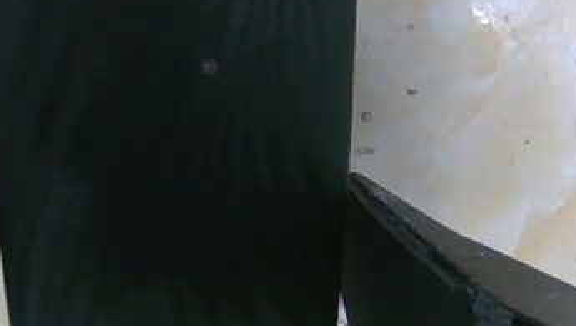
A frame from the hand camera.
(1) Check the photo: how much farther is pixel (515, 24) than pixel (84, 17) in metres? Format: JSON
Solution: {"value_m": 0.047}
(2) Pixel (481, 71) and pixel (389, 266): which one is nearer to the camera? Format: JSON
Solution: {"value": "pixel (389, 266)"}
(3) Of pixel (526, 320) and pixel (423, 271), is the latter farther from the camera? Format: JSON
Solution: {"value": true}
